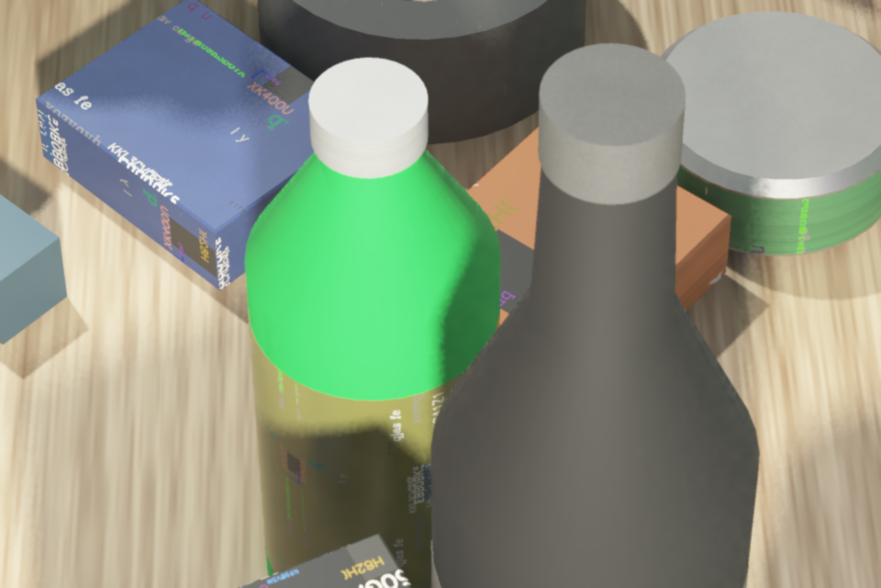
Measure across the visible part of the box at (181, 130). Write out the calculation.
True span ≈ 7.4 cm
Endpoints: (118, 213), (252, 38)
Span in the image = √((252 - 118)² + (213 - 38)²) = 220 px
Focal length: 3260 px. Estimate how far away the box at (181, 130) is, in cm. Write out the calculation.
Depth = focal length · true span / span in the image = 3260 · 7.4 / 220 = 109.7 cm
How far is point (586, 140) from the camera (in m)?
0.659
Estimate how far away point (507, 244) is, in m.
1.012
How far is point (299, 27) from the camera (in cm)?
106.3
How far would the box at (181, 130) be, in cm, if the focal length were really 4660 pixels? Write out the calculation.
Depth = focal length · true span / span in the image = 4660 · 7.4 / 220 = 156.7 cm
